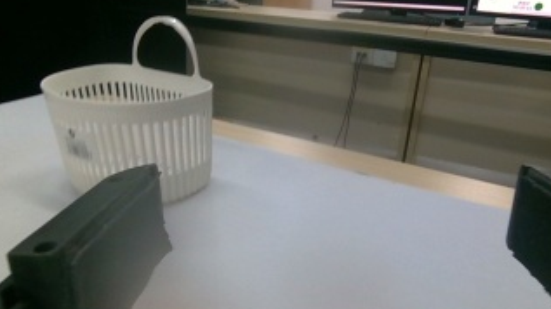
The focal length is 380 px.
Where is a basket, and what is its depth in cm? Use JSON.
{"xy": [131, 110], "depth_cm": 29.6}
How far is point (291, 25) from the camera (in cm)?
136.4
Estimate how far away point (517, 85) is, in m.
1.30
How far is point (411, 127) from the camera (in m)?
1.49
